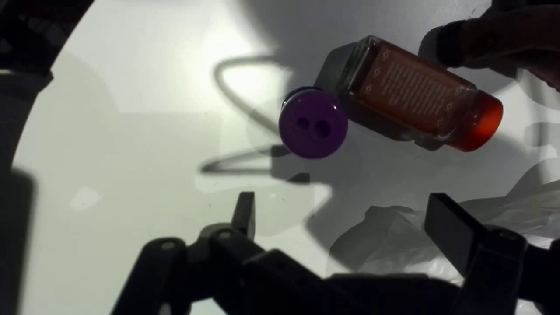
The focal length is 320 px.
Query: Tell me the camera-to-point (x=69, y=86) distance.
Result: ~0.262 metres
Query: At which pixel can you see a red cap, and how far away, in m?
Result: (x=479, y=122), 0.217 metres
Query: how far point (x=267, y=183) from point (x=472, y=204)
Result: ~0.180 metres
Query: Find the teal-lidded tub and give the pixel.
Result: Teal-lidded tub not found
